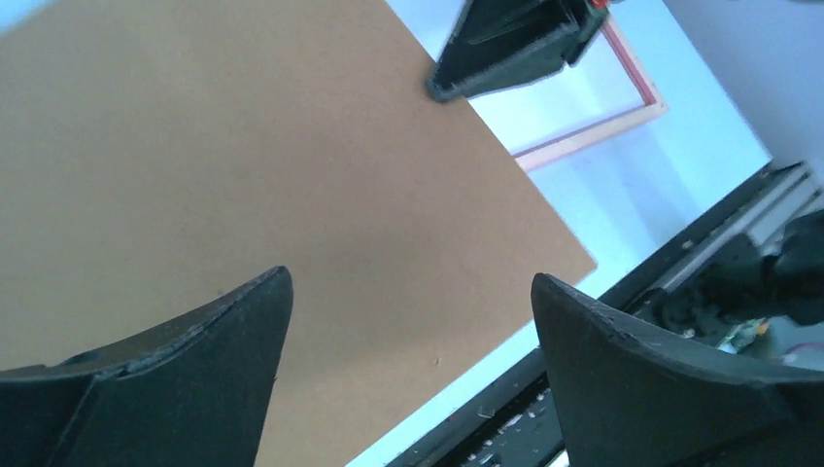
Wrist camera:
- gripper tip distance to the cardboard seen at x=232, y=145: 12.3 centimetres
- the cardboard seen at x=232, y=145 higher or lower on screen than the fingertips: higher
